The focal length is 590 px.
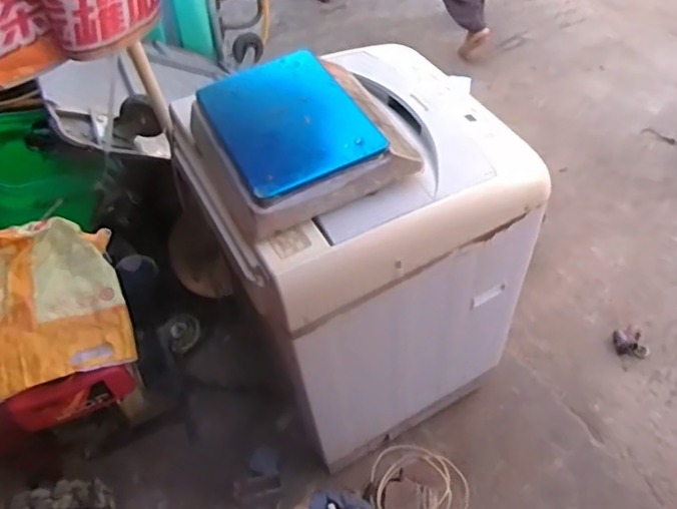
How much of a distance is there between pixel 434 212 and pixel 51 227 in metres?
0.779

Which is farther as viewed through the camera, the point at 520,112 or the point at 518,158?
the point at 520,112

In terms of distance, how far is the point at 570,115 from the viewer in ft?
8.280

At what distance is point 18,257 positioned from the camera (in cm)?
116.7

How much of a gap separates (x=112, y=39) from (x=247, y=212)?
308mm

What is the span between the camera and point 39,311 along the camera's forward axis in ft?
3.629

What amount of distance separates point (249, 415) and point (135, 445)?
0.331m

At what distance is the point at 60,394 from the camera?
106.8 cm

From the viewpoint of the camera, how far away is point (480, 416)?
1.616 meters

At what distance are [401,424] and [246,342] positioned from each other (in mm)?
599

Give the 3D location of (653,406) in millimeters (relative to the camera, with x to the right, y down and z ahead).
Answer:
(937, 451, 1744)

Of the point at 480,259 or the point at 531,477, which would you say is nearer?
the point at 480,259

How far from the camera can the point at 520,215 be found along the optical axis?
41.30 inches

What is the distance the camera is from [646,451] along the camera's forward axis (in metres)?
1.651

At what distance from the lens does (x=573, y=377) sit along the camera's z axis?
70.39 inches

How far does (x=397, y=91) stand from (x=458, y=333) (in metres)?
0.534

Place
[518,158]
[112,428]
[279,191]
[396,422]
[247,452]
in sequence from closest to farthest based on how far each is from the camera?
[279,191], [518,158], [112,428], [396,422], [247,452]

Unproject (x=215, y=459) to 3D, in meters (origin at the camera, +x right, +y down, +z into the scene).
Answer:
(-0.349, 0.583, 1.668)

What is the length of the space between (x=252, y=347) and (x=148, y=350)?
1.713 ft

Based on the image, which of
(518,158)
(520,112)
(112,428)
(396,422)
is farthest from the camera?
(520,112)

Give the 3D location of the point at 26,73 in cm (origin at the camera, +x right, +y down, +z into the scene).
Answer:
(-42.2, -24.5, 79.4)

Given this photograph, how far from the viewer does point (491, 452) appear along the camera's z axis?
158.7cm

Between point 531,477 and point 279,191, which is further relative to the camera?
point 531,477
